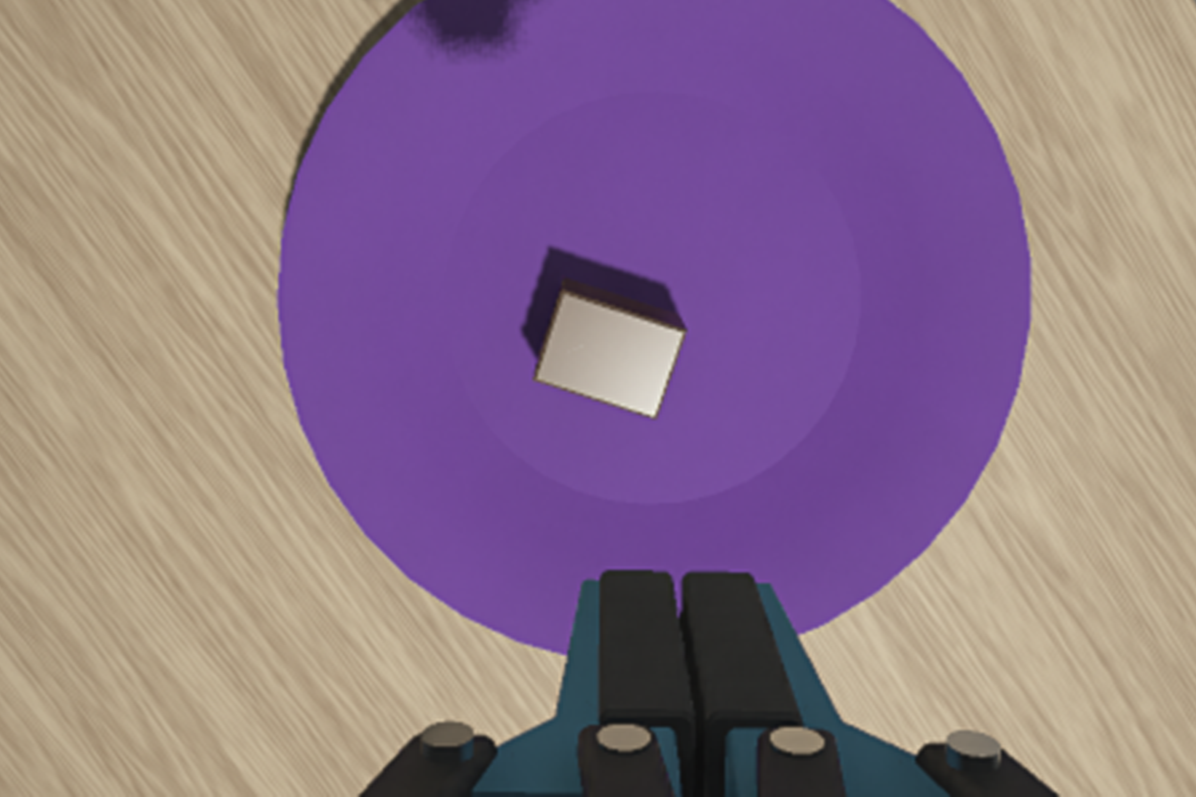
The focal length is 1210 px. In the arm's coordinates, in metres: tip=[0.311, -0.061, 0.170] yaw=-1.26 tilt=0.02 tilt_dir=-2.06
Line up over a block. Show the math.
Block: pixel (611, 349)
Where the gripper would land: (620, 322)
Error right in the image ≈ -0.003 m
Error up in the image ≈ -0.010 m
Image right, in the arm's axes = (cos(yaw), sin(yaw)) = (cos(-1.26), sin(-1.26)) = (0.306, -0.952)
Image up, in the arm's axes = (-sin(yaw), cos(yaw)) = (0.952, 0.306)
Move = error right × image right + error up × image up = -0.003 × (0.306, -0.952) + (-0.010) × (0.952, 0.306) = (-0.010, 0.000) m
Goal = tip + move = (0.311, -0.061) + (-0.010, 0.000) = (0.301, -0.061) m
Distance to move = √((-0.010)² + 0.000²) = 0.010 m
Lined up to begin with (within 0.02 m)? 0.010 < 0.02, so yes
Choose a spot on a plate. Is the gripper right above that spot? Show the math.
Plate: pixel (694, 199)
Where the gripper would land: (620, 322)
Error right in the image ≈ 0.026 m
Error up in the image ≈ 0.039 m
Image right, in the arm's axes = (cos(yaw), sin(yaw)) = (cos(-1.26), sin(-1.26)) = (0.306, -0.952)
Image up, in the arm's axes = (-sin(yaw), cos(yaw)) = (0.952, 0.306)
Move = error right × image right + error up × image up = 0.026 × (0.306, -0.952) + 0.039 × (0.952, 0.306) = (0.045, -0.013) m
Goal = tip + move = (0.311, -0.061) + (0.045, -0.013) = (0.356, -0.074) m
Distance to move = √(0.045² + (-0.013)²) = 0.047 m
Lined up (within 0.02 m)? 0.047 ≥ 0.02, so no
